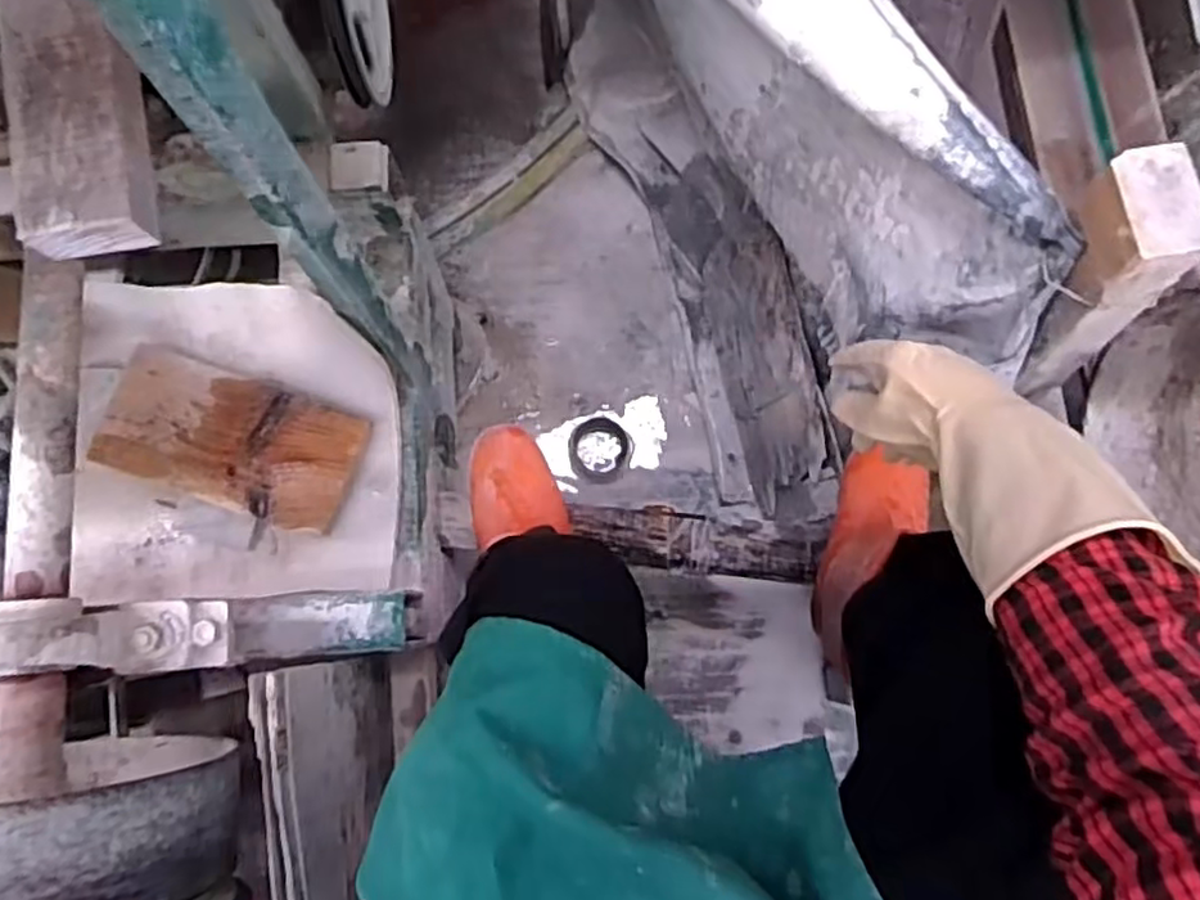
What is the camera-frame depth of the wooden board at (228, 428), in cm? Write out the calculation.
Opposite edges: (112, 396), (352, 484)
True size across the view ~ 24.5 cm
Size in pixels = sqrt((352 - 112)**2 + (484 - 396)**2) = 256 px
Focal length ~ 830 px
Depth = focal length * true size / size in pixels = 830 * 24.5 / 256 = 79.4 cm
